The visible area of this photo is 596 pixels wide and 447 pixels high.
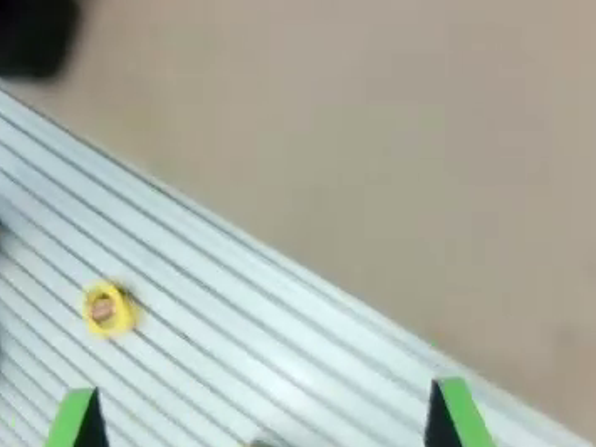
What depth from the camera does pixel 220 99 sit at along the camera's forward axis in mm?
458

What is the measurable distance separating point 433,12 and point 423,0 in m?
0.011

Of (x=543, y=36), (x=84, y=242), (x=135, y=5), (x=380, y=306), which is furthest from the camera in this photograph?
(x=84, y=242)

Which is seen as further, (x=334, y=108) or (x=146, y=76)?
(x=146, y=76)

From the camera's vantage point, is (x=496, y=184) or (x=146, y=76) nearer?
(x=496, y=184)

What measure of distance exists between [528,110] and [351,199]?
13.8 cm

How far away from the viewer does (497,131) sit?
393 millimetres

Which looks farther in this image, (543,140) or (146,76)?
(146,76)

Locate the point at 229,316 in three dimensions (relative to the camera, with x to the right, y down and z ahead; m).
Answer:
(-0.070, 0.095, 0.615)

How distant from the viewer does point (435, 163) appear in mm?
409

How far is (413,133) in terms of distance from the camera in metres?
0.413

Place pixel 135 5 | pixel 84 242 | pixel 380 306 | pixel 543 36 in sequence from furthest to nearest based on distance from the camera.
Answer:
pixel 84 242 > pixel 135 5 > pixel 380 306 > pixel 543 36

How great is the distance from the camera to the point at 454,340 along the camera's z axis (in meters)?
0.409

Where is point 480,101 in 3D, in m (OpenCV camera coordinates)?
(0.125, -0.082, 0.396)

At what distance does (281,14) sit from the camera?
1.435 feet

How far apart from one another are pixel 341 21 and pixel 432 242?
6.69 inches

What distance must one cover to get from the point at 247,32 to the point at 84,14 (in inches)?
6.40

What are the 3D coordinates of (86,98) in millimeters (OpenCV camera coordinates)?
(-182, -109, 499)

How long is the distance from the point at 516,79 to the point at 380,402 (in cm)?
32.6

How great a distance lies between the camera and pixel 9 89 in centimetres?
53.3

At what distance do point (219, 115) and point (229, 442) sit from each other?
356mm

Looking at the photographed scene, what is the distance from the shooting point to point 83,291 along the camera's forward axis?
67.8 centimetres

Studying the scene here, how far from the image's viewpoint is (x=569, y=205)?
14.95 inches
